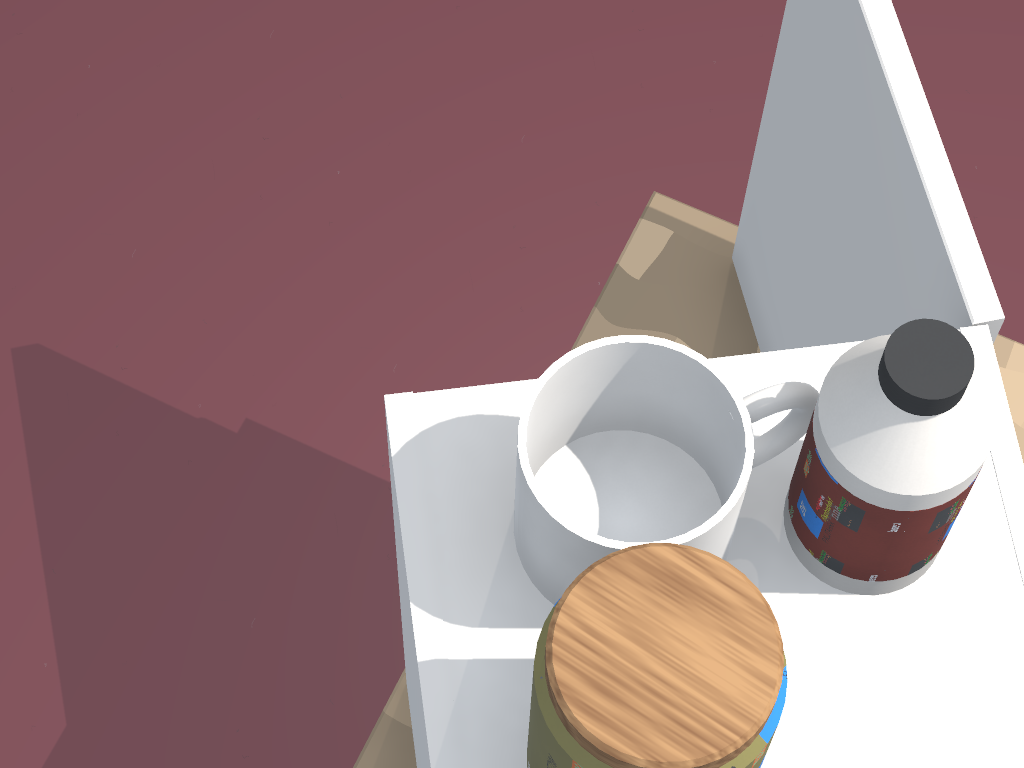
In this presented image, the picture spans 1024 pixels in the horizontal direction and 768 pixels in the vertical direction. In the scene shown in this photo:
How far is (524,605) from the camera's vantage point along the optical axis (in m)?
0.870

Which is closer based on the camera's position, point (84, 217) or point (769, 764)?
point (769, 764)

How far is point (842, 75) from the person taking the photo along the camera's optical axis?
1041 mm

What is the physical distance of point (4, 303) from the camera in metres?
2.085

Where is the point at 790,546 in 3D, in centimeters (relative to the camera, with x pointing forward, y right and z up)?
(88.2, 10.7, -6.3)

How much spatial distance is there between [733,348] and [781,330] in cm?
6.9

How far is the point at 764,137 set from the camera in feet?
3.965

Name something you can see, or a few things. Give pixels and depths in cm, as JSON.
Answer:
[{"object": "bottle", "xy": [889, 458], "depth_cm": 78.0}, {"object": "mug", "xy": [638, 454], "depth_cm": 89.4}]

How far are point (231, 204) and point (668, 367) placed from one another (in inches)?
52.77

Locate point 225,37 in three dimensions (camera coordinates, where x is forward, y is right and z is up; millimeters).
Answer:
(2214, -277, 335)

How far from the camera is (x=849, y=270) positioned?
3.589ft

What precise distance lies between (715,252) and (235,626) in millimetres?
758

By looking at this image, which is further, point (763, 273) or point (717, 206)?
point (717, 206)

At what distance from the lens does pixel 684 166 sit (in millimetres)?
2160

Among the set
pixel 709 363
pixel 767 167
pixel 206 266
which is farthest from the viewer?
pixel 206 266

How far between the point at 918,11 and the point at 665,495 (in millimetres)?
1454

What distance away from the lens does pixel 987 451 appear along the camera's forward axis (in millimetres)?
793

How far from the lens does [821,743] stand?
0.849 m
